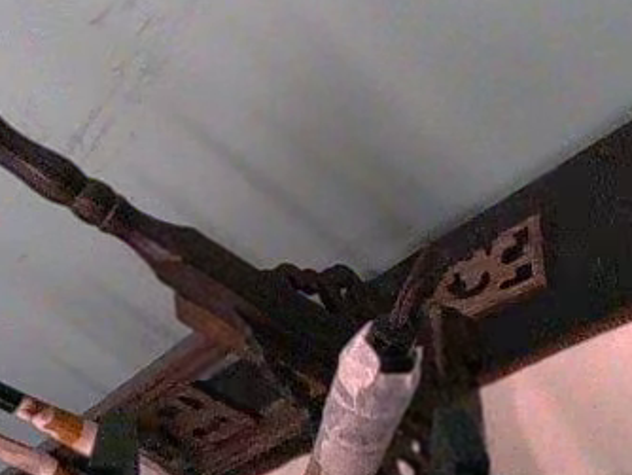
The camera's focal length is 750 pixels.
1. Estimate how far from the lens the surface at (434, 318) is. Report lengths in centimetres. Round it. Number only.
30
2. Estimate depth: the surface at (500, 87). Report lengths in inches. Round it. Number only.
12
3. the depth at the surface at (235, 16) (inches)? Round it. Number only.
11
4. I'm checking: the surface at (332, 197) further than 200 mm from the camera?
Yes
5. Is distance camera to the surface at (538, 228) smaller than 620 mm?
Yes
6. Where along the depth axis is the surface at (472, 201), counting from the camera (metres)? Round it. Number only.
0.35
